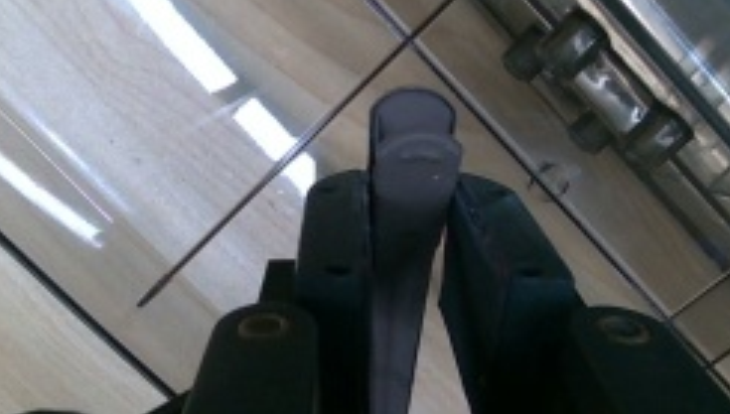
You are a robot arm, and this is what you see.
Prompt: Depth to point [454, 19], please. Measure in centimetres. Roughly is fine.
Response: I'd estimate 18 cm.

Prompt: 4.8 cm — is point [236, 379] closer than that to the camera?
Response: No.

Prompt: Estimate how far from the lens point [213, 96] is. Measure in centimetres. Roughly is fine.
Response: I'd estimate 18 cm.

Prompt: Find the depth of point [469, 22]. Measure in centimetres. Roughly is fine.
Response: The camera is 18 cm from point [469, 22].

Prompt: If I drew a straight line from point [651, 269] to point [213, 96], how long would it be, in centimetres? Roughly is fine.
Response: ~14 cm

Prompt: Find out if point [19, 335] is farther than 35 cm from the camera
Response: No.

